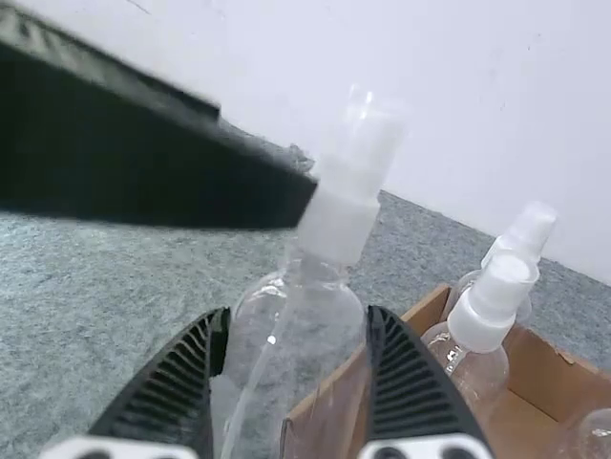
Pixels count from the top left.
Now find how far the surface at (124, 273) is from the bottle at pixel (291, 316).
30.3 cm.
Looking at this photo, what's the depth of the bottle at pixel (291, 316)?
10.7 cm.
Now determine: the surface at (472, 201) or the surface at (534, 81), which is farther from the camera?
The surface at (472, 201).
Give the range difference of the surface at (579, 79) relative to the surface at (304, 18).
-16.0 cm.
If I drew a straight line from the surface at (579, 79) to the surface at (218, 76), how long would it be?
50.7 cm.
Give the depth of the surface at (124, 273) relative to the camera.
36.7 cm.
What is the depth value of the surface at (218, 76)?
69.2 cm.
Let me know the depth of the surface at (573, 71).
39.7 cm.
